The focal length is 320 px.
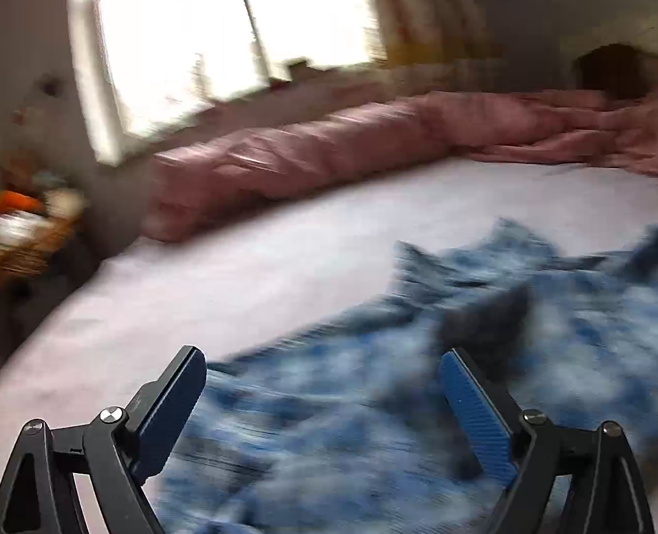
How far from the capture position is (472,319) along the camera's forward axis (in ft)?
0.590

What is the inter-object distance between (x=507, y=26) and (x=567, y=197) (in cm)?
116.0

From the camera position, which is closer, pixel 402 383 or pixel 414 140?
pixel 402 383

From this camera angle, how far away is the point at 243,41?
106.3 cm

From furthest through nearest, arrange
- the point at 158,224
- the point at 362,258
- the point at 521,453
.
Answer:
the point at 158,224
the point at 362,258
the point at 521,453

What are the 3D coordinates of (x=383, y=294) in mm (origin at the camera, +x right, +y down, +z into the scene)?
(56, 28, 319)

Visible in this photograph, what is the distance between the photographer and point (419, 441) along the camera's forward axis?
0.433 ft

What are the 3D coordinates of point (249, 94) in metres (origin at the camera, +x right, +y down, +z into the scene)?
(-0.292, -0.639, 1.020)

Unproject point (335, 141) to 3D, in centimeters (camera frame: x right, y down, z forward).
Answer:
(1.9, -34.2, 80.9)

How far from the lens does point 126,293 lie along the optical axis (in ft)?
1.639

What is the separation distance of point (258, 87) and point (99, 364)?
1074mm

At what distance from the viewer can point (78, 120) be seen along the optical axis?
0.938 m

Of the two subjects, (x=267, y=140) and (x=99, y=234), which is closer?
(x=267, y=140)

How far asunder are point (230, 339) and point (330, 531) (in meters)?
0.235

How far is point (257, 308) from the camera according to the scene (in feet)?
1.156

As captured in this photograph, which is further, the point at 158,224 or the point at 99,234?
the point at 99,234

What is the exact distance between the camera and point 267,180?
2.618 ft

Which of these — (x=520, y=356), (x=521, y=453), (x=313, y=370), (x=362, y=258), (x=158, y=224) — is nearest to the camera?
(x=521, y=453)

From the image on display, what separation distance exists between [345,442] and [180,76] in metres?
1.477

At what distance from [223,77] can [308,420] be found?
138.0 centimetres

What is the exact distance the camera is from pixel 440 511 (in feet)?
0.309

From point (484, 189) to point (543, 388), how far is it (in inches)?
19.71

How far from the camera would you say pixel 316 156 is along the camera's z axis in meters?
0.810
